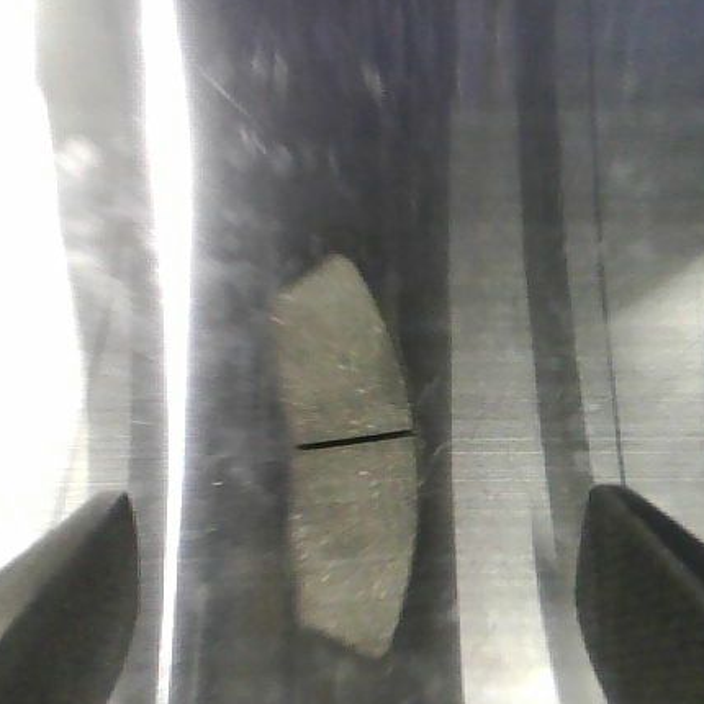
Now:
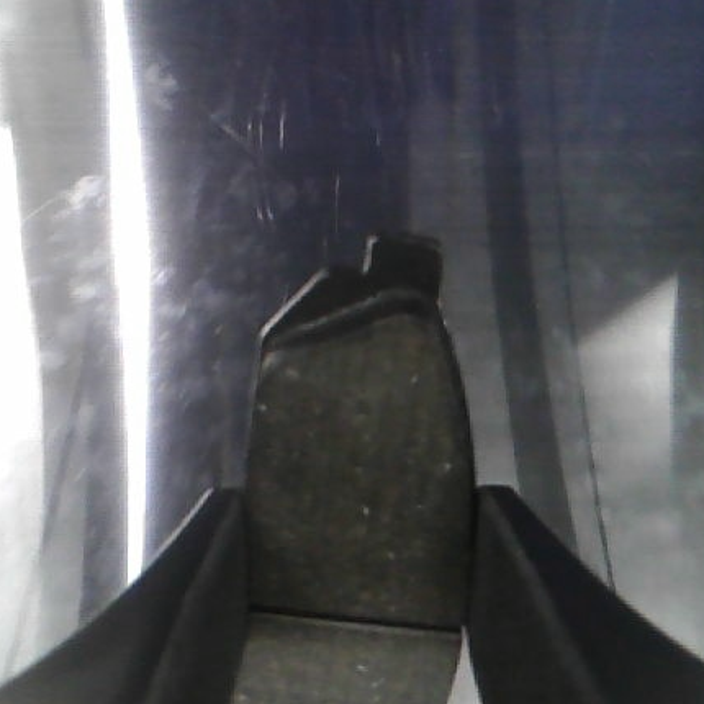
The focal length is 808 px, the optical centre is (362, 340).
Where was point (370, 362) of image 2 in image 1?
moved
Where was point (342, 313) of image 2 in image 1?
moved
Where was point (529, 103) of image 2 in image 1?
[540, 57]
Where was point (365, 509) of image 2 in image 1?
moved
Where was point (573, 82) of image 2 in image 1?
[589, 33]
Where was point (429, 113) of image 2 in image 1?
[433, 68]
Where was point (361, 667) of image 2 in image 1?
moved
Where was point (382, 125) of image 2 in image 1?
[382, 81]
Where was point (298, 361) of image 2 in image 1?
moved
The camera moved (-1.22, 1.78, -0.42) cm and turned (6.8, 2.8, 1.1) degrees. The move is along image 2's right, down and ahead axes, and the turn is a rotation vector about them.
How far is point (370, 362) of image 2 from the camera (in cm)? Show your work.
Match in image 1: it moved, so can't triangulate
Estimated depth ≈ 11.5 cm
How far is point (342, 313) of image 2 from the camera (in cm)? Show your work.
Match in image 1: it moved, so can't triangulate
Estimated depth ≈ 11.8 cm
